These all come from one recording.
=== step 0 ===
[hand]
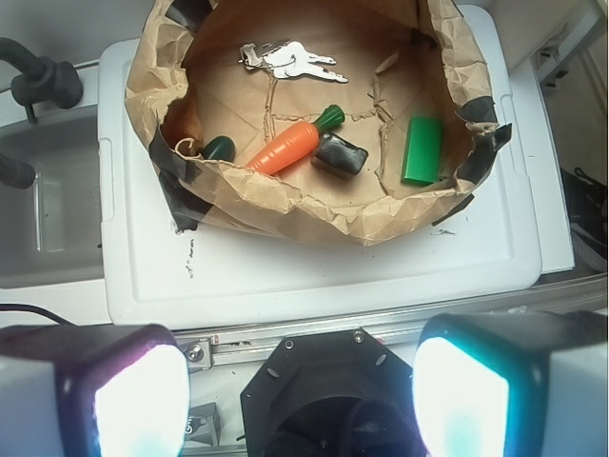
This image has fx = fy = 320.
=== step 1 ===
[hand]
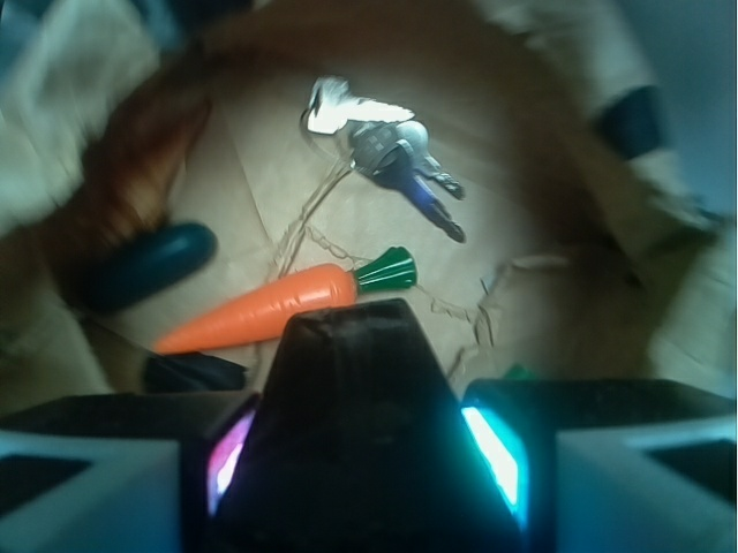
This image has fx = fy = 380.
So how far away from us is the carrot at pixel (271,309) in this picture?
17.7 cm
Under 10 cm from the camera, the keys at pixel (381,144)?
no
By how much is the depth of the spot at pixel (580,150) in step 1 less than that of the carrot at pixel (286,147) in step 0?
13.0 cm
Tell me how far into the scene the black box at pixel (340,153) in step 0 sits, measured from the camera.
25.4 cm
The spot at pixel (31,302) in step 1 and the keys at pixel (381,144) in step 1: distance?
16.5 cm
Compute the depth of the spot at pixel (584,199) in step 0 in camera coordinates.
28.9 cm
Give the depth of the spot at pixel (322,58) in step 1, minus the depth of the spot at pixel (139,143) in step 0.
-12.2 cm
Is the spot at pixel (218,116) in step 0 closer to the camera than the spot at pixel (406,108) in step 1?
no
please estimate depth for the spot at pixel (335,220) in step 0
17.8 cm
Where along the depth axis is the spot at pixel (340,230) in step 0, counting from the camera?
18.0 cm
